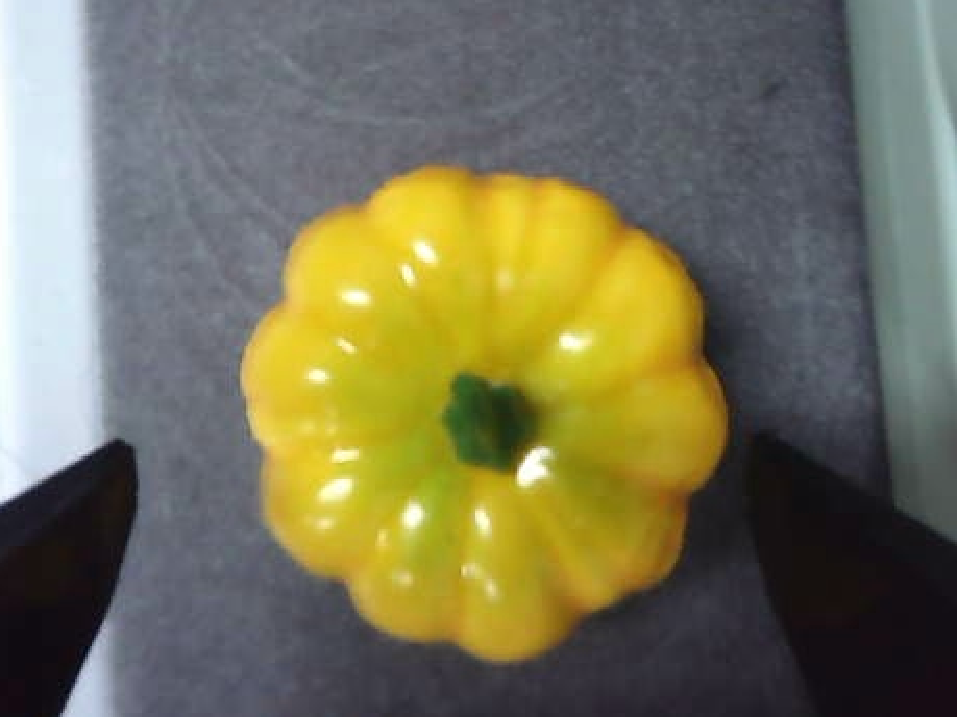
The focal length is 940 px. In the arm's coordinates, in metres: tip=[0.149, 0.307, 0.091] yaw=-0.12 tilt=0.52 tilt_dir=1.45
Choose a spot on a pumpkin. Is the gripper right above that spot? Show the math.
Pumpkin: pixel (486, 413)
Where the gripper would land: (447, 458)
Error right in the image ~ 0.005 m
Error up in the image ~ 0.007 m
Image right, in the arm's axes = (cos(yaw), sin(yaw)) = (cos(-0.12), sin(-0.12)) = (0.993, -0.120)
Image up, in the arm's axes = (-sin(yaw), cos(yaw)) = (0.120, 0.993)
Move = error right * image right + error up * image up = 0.005 * (0.993, -0.120) + 0.007 * (0.120, 0.993) = (0.006, 0.006) m
Target = tip + move = (0.149, 0.307) + (0.006, 0.006) = (0.155, 0.313) m
Length of the move = sqrt(0.006**2 + 0.006**2) = 0.008 m
Lined up (within 0.02 m)? 0.008 < 0.02, so yes
